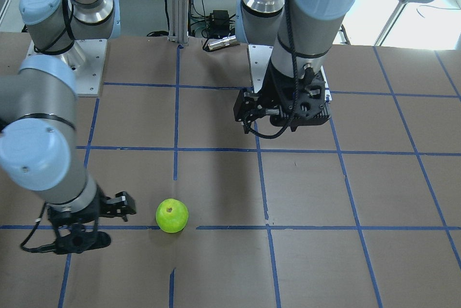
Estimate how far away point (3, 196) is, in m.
0.87
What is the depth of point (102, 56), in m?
1.13
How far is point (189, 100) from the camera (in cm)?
106.7
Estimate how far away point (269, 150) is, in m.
0.99
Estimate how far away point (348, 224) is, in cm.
87.5
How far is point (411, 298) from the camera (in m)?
0.80
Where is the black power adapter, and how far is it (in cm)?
(221, 17), 221.8 cm
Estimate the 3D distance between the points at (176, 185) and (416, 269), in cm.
63.7
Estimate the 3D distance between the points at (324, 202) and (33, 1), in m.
0.94
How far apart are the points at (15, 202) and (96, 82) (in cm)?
44.1
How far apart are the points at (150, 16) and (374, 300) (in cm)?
219.2
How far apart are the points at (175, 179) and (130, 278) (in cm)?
28.1
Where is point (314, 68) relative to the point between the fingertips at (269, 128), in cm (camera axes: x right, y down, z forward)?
2.5, -5.6, -18.5
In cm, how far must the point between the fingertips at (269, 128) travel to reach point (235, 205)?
29.3
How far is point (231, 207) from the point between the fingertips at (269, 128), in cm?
29.5
